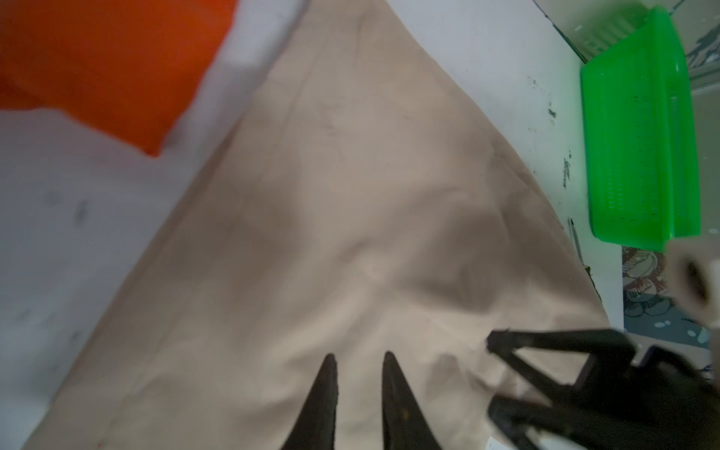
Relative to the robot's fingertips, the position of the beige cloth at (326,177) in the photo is higher.
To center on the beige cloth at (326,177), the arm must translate left.
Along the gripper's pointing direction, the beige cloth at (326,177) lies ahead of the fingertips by 102 millimetres.
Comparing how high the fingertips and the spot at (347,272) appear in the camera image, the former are lower.
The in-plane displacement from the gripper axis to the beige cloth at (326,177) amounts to 19 millimetres left and 36 millimetres up.
